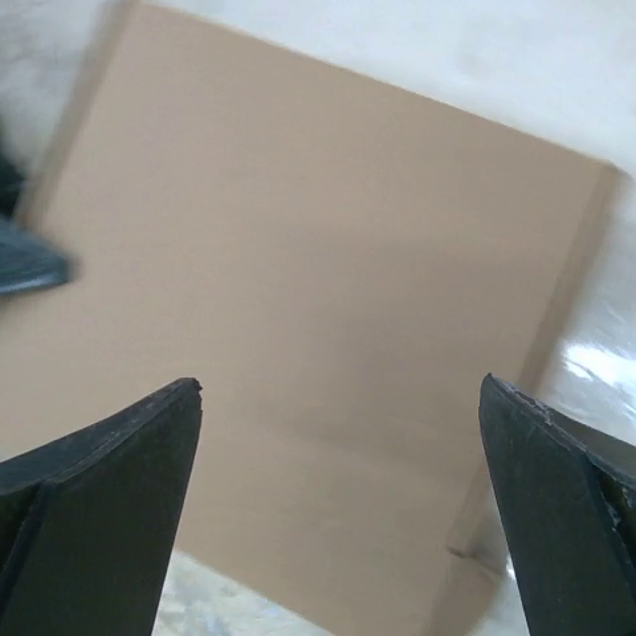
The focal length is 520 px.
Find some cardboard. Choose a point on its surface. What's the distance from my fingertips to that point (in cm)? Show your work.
Where the fingertips would meet: at (336, 389), depth ≈ 14.9 cm
Cardboard: at (300, 235), depth ≈ 26.1 cm
Ahead = object depth − fingertip depth = 26.1 − 14.9 = 11.2 cm
Right of the fingertips ≈ -1.9 cm
Down from the fingertips ≈ -6.3 cm
Total distance = √(ahead² + right² + down²) = √(11.2² + (-1.9)² + (-6.3)²) = 13.0 cm
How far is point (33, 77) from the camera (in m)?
0.50
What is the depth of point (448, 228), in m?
0.25
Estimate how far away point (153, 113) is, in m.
0.27
